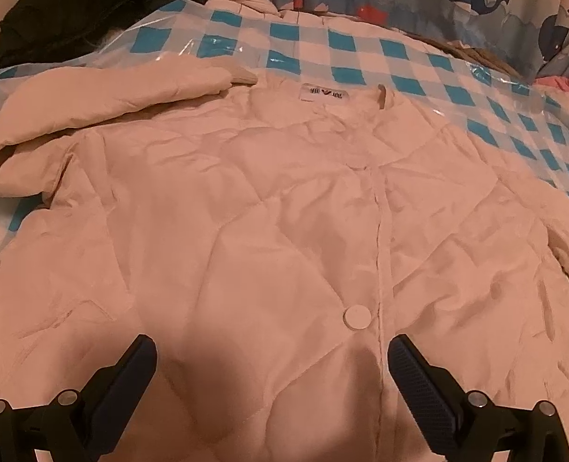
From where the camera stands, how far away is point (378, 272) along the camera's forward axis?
0.513ft

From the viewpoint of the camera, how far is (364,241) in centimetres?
16.6

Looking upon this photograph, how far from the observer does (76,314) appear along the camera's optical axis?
117 millimetres

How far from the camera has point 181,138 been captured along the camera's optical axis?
18.0 centimetres

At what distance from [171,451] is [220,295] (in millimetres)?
77

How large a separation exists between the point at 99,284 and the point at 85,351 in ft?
0.123

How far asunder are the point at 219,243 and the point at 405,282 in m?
0.107

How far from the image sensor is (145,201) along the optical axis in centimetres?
14.8

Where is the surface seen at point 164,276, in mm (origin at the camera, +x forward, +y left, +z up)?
(133, 59, -22)

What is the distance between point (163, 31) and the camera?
0.388 m

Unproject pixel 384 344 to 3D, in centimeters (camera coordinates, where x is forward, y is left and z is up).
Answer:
(12.9, -5.0, -5.5)

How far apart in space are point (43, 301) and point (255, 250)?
0.124 meters

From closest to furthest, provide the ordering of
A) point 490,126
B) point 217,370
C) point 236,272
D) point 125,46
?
point 217,370 < point 236,272 < point 125,46 < point 490,126

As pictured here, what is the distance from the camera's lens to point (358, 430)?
102mm

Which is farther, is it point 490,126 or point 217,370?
point 490,126

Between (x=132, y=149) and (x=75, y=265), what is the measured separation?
79 millimetres

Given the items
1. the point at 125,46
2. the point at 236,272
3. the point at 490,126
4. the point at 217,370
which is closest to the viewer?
the point at 217,370

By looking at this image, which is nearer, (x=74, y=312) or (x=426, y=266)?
(x=74, y=312)

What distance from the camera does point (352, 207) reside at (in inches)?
6.89

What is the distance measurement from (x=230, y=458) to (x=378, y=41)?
0.801m

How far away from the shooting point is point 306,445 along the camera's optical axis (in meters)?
0.097

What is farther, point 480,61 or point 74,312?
point 480,61

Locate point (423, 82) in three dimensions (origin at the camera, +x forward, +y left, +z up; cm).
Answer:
(54.9, -31.7, 34.6)
